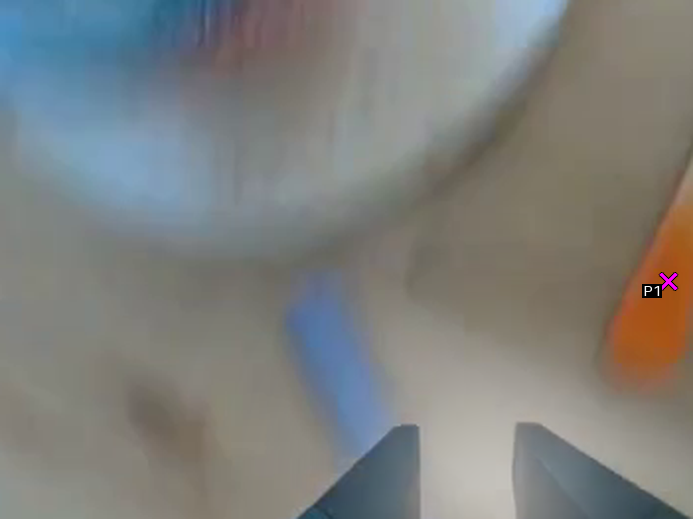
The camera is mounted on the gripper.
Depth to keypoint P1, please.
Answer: about 15.9 cm
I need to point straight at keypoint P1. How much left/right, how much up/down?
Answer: 5.3 cm to the right / 1.4 cm up
